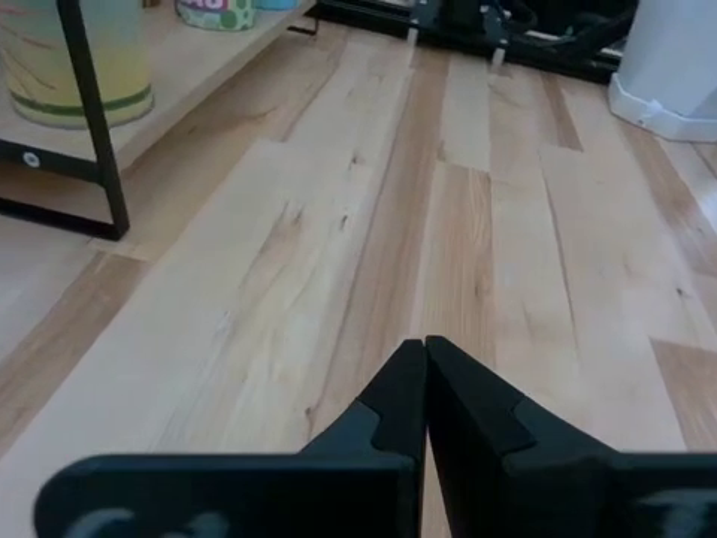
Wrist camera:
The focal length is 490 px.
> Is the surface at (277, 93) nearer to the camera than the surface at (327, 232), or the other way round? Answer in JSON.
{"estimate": "surface at (327, 232)"}
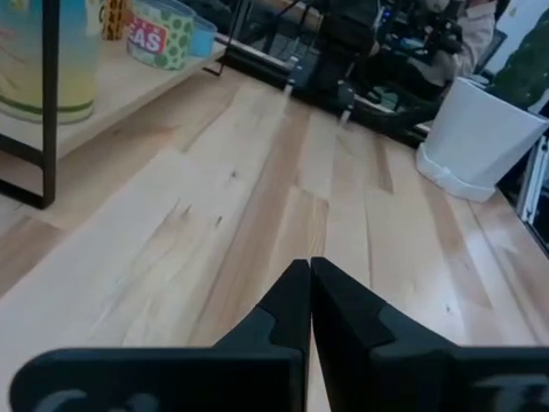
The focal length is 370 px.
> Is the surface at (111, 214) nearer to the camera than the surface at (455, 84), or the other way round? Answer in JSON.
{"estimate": "surface at (111, 214)"}
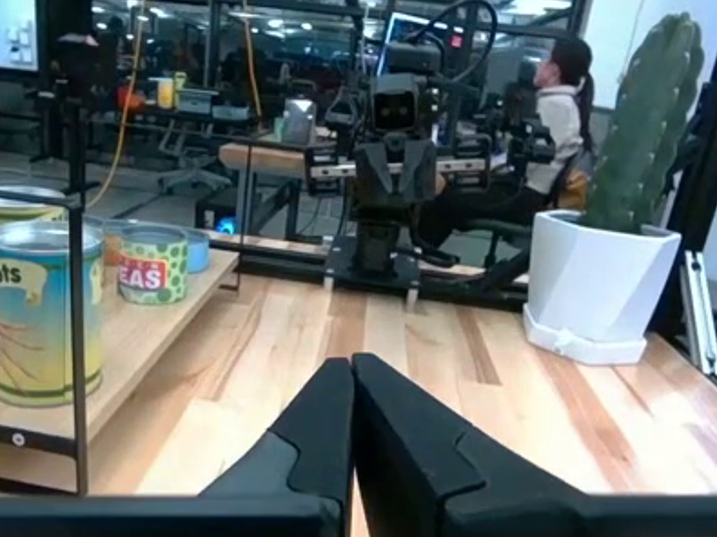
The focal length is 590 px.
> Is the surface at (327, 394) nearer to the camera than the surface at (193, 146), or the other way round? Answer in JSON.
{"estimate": "surface at (327, 394)"}
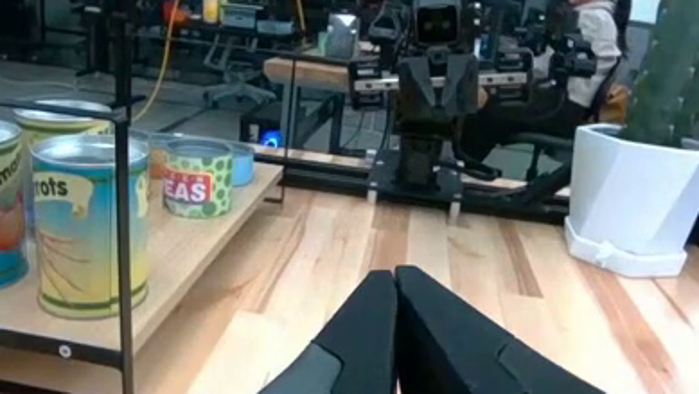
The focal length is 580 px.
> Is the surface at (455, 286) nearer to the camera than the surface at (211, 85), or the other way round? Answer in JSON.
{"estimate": "surface at (455, 286)"}
